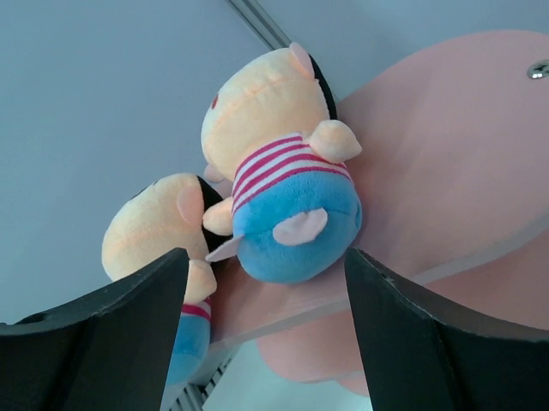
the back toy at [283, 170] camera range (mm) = 190
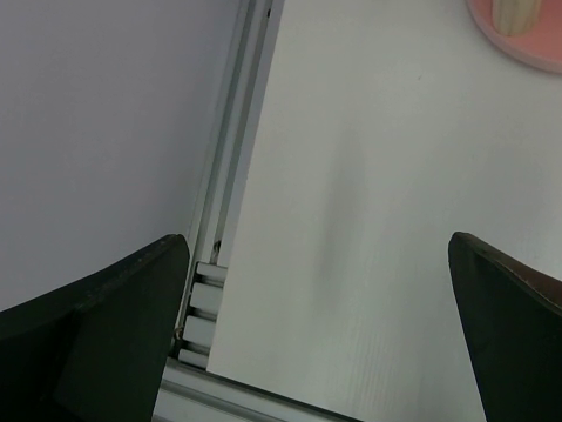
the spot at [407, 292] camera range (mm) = 331
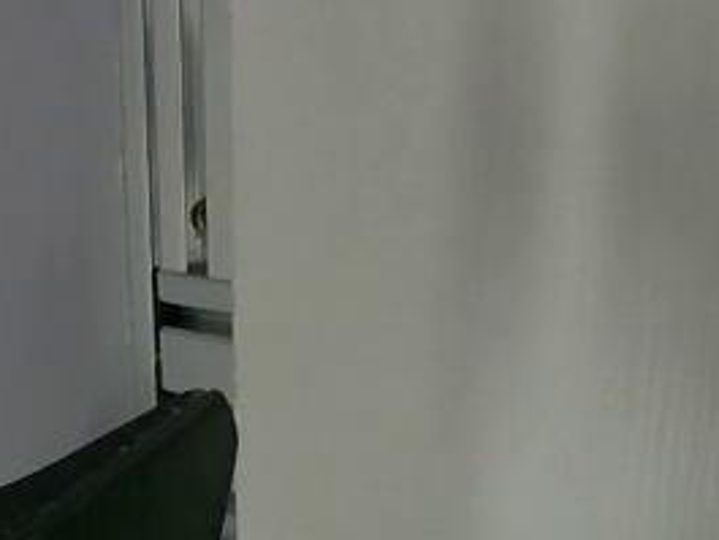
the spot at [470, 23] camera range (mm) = 255
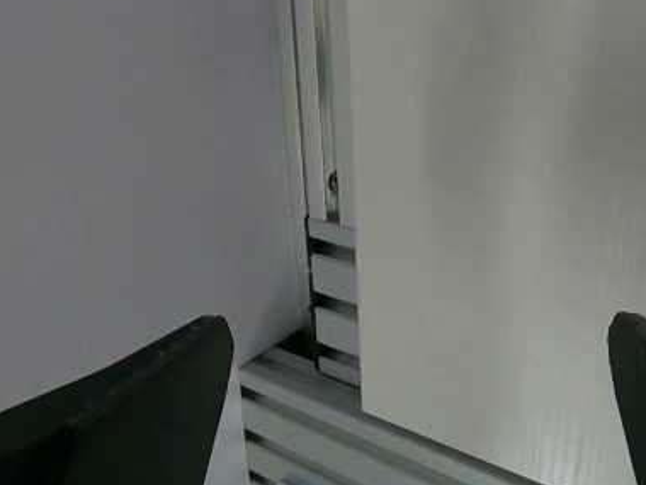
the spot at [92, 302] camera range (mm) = 290
